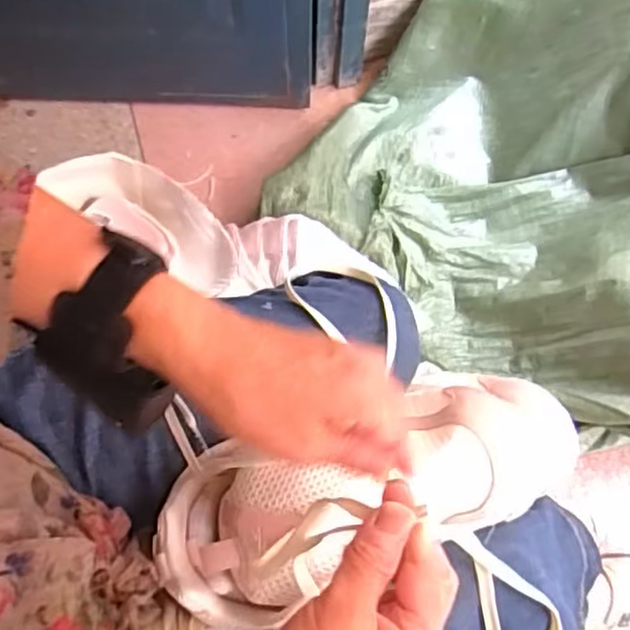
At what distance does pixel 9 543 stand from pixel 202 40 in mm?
740

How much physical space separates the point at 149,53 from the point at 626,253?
26.56 inches

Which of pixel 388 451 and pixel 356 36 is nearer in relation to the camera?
pixel 388 451

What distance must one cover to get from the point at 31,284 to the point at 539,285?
2.372 feet

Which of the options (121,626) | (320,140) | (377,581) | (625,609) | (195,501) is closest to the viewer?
(377,581)

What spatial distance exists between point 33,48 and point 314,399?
2.739 ft

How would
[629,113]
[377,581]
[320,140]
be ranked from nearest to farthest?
[377,581], [629,113], [320,140]

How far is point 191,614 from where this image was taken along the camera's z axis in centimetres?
42.6

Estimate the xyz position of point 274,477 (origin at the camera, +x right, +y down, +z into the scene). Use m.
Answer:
(-0.024, 0.093, 0.400)

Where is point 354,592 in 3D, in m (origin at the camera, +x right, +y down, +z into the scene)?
(0.015, 0.108, 0.275)

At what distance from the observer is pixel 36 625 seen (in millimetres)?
310

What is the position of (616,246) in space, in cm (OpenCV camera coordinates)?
(36.4, -8.6, 82.9)

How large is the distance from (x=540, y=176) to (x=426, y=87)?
0.738 feet

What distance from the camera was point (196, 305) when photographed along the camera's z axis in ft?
0.966

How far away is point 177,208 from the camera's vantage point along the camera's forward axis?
2.184ft

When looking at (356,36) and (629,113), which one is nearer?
(629,113)

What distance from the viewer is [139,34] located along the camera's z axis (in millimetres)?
882

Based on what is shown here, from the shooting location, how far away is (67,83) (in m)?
0.974

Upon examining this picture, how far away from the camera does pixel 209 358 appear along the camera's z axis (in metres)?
0.281

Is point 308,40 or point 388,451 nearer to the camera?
point 388,451

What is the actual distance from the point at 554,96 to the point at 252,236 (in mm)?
453

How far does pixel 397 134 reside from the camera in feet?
3.279

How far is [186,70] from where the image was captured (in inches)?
37.33
